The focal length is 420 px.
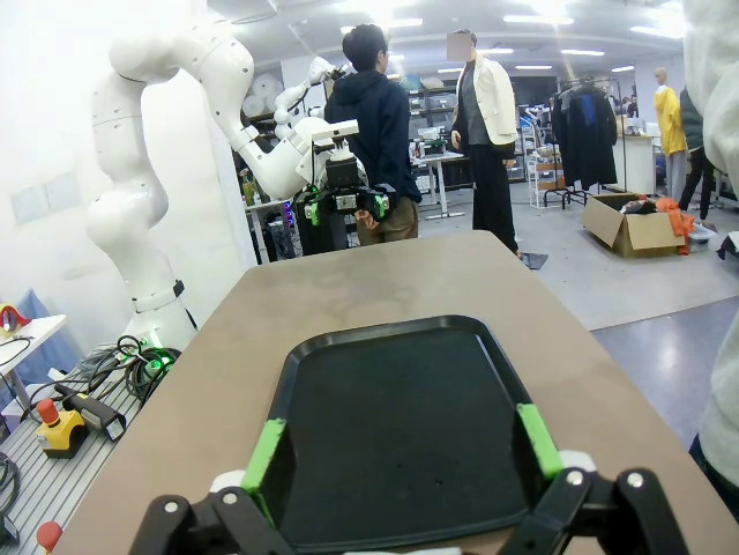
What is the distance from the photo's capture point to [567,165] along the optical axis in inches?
156.26

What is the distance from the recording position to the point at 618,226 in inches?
113.14

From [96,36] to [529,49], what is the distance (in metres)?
6.05

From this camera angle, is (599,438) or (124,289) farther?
(124,289)

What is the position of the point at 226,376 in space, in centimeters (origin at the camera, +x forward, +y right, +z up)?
(53.5, -19.4, -11.8)

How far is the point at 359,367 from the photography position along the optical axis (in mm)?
507

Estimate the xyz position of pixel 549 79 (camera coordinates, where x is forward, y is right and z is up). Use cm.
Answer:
(556.8, 284.1, 332.7)

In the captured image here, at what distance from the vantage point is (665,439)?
0.29 meters

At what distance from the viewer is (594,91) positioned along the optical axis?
3358 mm

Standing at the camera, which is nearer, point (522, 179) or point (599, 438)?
point (599, 438)

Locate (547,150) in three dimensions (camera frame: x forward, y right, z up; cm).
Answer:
(470.0, 224.4, 174.5)

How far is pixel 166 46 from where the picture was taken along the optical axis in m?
0.59

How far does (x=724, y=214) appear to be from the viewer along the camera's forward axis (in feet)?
11.44

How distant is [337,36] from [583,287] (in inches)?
162.59

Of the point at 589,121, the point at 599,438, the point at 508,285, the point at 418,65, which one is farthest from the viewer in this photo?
the point at 418,65

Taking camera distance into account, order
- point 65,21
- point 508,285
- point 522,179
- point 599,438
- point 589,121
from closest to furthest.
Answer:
point 599,438 → point 508,285 → point 65,21 → point 589,121 → point 522,179

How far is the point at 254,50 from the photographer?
434.7 centimetres

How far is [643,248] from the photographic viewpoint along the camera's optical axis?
2771 mm

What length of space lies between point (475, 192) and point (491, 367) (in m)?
2.54

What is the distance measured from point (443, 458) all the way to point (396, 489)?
0.05m

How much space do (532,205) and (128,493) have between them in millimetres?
5191

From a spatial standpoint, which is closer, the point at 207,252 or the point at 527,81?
the point at 207,252

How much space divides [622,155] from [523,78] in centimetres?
241.1
